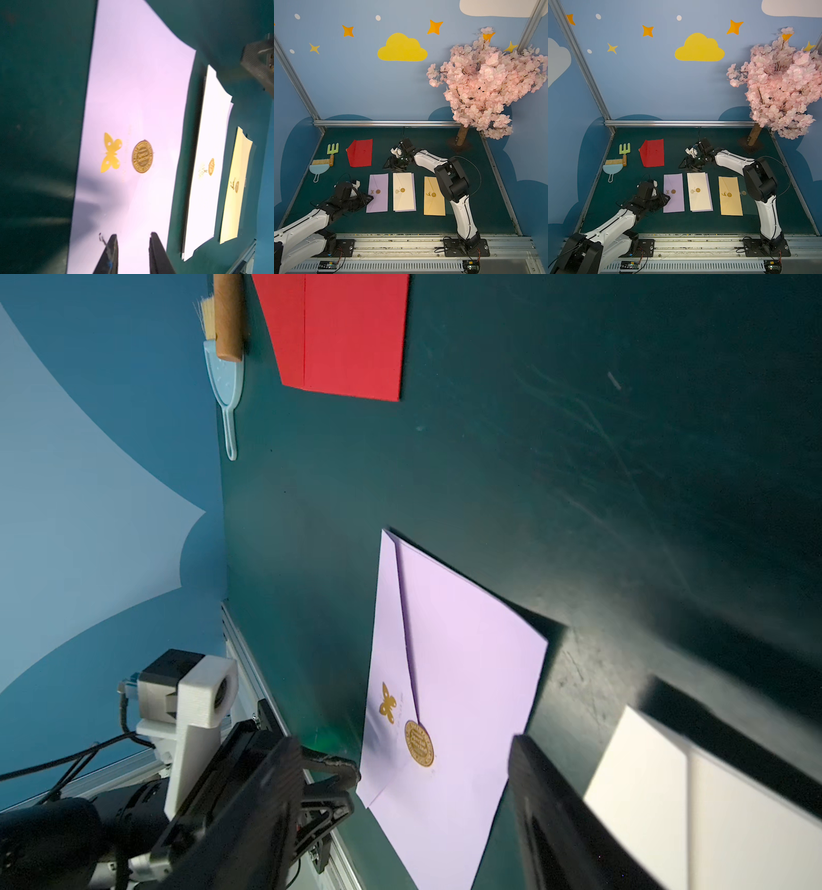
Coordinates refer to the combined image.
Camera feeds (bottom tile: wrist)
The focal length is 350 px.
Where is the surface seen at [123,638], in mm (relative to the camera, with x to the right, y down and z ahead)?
(-461, 83, 546)

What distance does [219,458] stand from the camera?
0.48 metres

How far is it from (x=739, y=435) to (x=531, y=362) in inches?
2.46

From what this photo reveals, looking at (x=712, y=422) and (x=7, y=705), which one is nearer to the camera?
(x=712, y=422)

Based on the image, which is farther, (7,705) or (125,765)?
(125,765)

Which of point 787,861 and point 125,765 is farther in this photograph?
point 125,765

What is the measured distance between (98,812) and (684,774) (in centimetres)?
33.9

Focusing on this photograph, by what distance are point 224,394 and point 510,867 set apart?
0.47 metres

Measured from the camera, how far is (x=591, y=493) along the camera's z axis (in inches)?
4.46

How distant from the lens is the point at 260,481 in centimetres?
35.5

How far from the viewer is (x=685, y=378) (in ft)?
0.29

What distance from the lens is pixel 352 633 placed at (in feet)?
0.85

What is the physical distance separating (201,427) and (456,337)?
0.45 m

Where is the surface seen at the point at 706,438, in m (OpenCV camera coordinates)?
(0.074, -0.034, 0.089)

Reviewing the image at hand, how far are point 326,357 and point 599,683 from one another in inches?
8.67

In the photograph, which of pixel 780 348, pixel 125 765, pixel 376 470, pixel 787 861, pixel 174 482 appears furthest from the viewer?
pixel 125 765

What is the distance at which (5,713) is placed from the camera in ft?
1.65

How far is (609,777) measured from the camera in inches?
5.02

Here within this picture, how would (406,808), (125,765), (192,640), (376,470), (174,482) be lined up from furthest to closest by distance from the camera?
(125,765) > (192,640) > (174,482) > (406,808) > (376,470)

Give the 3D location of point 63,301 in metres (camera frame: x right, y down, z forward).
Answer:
(-0.362, -0.271, 0.331)

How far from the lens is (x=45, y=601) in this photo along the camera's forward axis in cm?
46.1

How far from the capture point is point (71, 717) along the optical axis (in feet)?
1.85

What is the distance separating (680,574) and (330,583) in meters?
0.22
